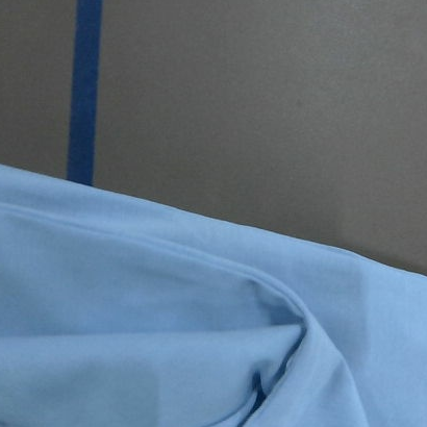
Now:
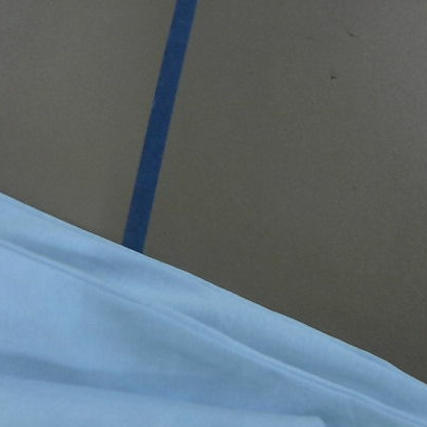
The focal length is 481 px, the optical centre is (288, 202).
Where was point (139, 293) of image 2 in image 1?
[99, 227]
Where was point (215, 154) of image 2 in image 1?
[157, 78]
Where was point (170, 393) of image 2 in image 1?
[150, 320]
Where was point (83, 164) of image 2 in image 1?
[2, 97]
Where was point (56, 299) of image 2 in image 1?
[1, 247]
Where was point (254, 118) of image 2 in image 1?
[193, 39]
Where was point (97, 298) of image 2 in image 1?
[51, 239]
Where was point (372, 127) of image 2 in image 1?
[309, 45]
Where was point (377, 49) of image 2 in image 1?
out of view
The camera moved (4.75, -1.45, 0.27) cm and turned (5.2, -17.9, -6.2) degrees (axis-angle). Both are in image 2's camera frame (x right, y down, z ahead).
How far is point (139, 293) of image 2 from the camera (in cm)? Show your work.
Same point in image 1: (99, 227)
Lens distortion: small
Without the rotation = (99, 227) rotated by (-5.2, 17.9, 6.2) degrees = (254, 257)
Disparity in x = 254 - 139 = 115 px
Pixels from centre = 254 - 288 = -34 px
Depth = (focal length * move right - pixels from centre * move ahead) / disparity = (481 * 4.75 - (-34) * 0.27) / 115 = (2284.75 - (-9.18)) / 115 = 2293.93 / 115 = 19.9 cm
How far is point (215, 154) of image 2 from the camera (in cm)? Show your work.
Same point in image 1: (157, 78)
Lens distortion: small
Without the rotation = (157, 78) rotated by (-5.2, 17.9, 6.2) degrees = (322, 122)
Disparity in x = 322 - 215 = 107 px
Pixels from centre = 322 - 288 = 34 px
Depth = (focal length * move right - pixels from centre * move ahead) / disparity = (481 * 4.75 - 34 * 0.27) / 107 = (2284.75 - 9.18) / 107 = 2275.57 / 107 = 21.3 cm
